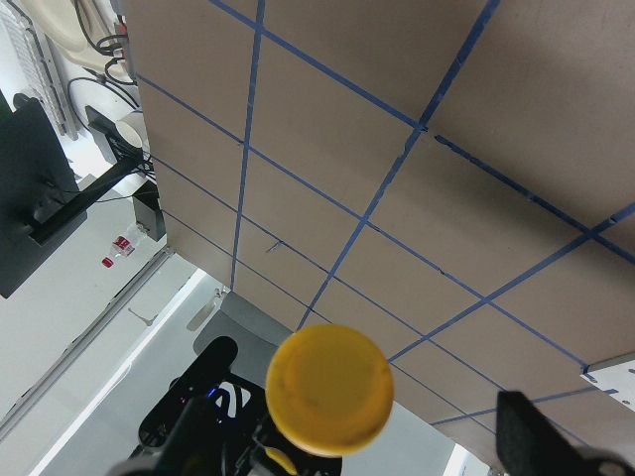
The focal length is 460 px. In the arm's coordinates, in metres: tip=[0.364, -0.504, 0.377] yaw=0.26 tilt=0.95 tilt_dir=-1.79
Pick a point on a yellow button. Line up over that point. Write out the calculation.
Yellow button: at (329, 377)
Where the gripper would land: above the picture
Gap right in the picture ≈ -0.027 m
Gap up in the picture ≈ -0.069 m
Picture right, in the arm's axes = (cos(yaw), sin(yaw)) = (cos(0.26), sin(0.26)) = (0.966, 0.257)
Picture up, in the arm's axes = (-sin(yaw), cos(yaw)) = (-0.257, 0.966)
Move = gap right · picture right + gap up · picture up = -0.027 · (0.966, 0.257) + (-0.069) · (-0.257, 0.966) = (-0.008, -0.074) m
Target = tip + move = (0.364, -0.504) + (-0.008, -0.074) = (0.356, -0.578) m
Distance to move = √((-0.008)² + (-0.074)²) = 0.074 m
Already lined up (within 0.02 m)? 0.074 ≥ 0.02, so no
